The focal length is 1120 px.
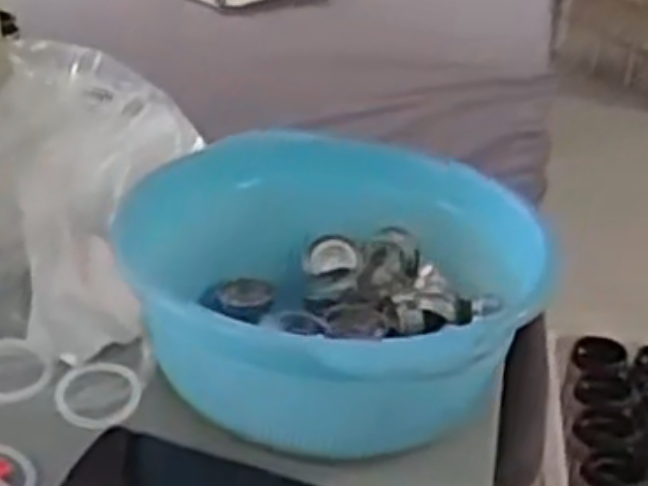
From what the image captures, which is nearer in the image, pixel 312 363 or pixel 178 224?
pixel 312 363

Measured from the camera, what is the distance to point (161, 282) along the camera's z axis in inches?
33.43

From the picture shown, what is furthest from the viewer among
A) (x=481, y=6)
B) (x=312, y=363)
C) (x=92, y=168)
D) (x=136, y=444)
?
(x=481, y=6)

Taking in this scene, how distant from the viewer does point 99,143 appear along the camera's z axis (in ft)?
2.75

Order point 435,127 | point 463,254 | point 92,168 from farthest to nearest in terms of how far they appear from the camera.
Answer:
point 435,127, point 463,254, point 92,168

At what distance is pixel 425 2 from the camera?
1659 mm

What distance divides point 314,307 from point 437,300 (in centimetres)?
9.0

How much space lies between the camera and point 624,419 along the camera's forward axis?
1.27 m

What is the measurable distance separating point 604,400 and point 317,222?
0.56 metres

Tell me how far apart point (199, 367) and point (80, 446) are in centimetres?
10.7

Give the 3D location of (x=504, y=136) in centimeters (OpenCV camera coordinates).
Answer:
(17.8, -10.7, 115.7)

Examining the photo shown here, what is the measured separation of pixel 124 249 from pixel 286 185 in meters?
0.13

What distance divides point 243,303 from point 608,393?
0.59 meters

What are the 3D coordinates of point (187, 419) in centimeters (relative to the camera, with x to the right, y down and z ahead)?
(-9.0, 11.7, 74.1)

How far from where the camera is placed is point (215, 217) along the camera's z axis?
2.750 ft

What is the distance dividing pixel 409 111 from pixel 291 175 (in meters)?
0.41

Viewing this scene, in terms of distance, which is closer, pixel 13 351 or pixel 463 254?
pixel 13 351

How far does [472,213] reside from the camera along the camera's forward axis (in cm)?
85.9

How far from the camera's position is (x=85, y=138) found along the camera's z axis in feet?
2.71

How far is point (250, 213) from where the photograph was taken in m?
0.84

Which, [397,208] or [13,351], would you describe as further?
[397,208]

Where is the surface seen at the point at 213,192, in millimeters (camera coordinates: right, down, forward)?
(-82, -37, 828)

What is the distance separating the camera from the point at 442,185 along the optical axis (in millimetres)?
853
